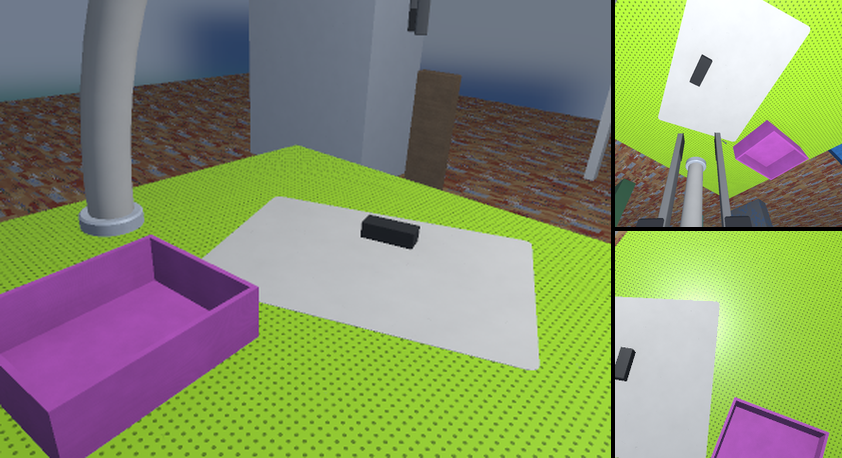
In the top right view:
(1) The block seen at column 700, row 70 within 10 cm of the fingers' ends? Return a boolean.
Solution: false
